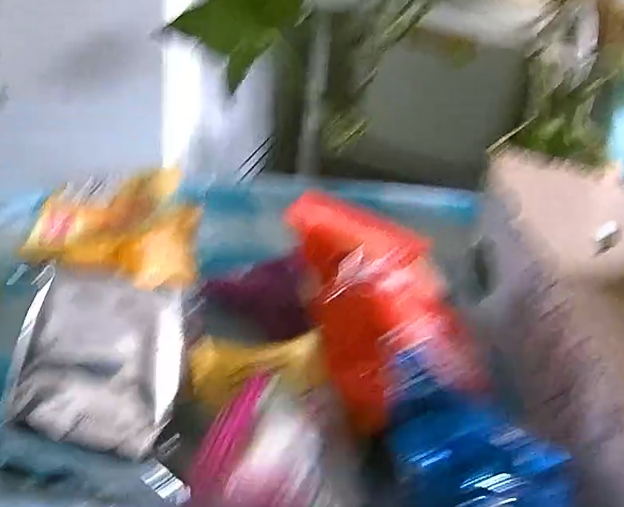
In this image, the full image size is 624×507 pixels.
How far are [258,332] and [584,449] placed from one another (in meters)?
0.163

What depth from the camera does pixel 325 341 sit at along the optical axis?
22.8 cm

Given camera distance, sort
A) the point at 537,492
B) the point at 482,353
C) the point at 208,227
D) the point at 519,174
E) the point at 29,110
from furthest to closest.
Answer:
1. the point at 29,110
2. the point at 208,227
3. the point at 519,174
4. the point at 482,353
5. the point at 537,492

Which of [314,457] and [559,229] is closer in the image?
[314,457]

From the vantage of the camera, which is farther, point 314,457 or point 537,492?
point 314,457

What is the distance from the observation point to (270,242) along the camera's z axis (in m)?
0.390

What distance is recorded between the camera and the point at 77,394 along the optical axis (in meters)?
0.178

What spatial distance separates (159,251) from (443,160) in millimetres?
528

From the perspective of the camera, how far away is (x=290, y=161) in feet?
2.403

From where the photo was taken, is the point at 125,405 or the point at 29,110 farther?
the point at 29,110

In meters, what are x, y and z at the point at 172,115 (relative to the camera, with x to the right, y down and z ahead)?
(-0.102, -0.108, 0.441)

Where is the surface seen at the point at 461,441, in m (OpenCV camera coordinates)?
(0.046, 0.054, 0.169)

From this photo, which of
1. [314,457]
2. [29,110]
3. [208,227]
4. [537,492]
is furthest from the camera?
[29,110]

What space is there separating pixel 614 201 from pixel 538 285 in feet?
0.464

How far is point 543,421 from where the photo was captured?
24.7 centimetres

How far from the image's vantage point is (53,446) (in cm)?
17.3

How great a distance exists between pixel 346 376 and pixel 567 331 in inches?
3.91

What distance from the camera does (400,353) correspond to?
0.205 m

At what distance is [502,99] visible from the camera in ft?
2.142

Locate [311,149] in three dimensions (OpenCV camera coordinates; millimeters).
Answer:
(2, -125, 707)

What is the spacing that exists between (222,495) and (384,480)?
0.062 m

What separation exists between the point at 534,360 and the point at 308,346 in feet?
0.368

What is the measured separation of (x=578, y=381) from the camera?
8.77 inches
